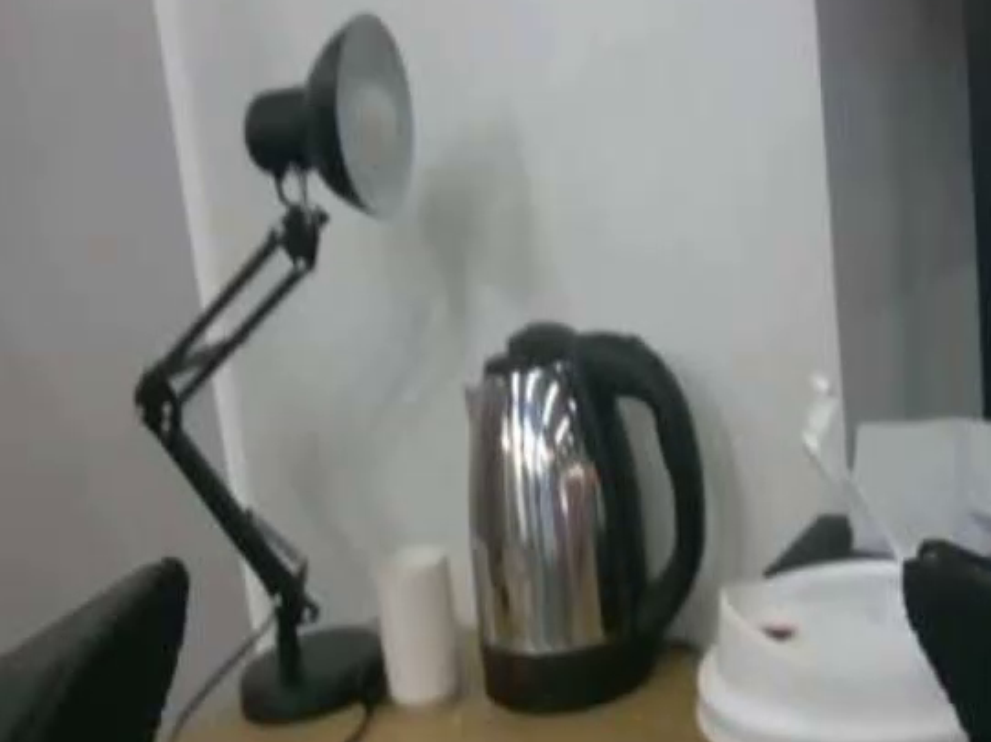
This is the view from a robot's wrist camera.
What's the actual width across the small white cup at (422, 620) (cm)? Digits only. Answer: 7.1
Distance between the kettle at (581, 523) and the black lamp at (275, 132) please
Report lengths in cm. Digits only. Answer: 35.0
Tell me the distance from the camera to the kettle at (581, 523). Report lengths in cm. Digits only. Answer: 72.2
